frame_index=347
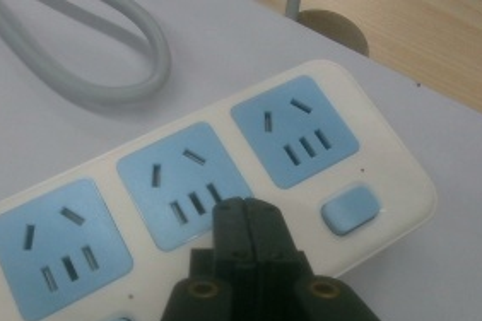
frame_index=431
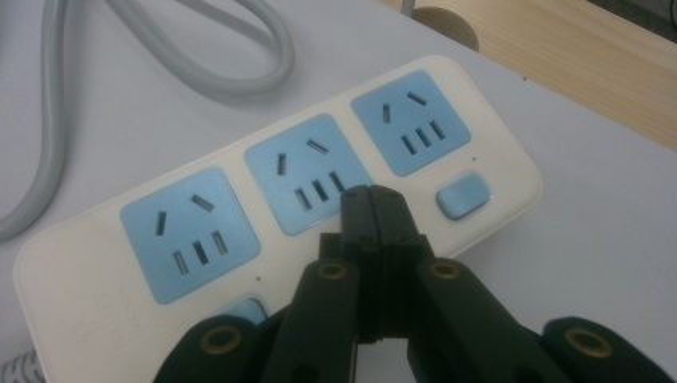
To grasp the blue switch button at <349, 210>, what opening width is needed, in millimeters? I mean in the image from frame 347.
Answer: 12 mm.
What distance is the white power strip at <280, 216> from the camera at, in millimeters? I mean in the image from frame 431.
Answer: 111 mm.
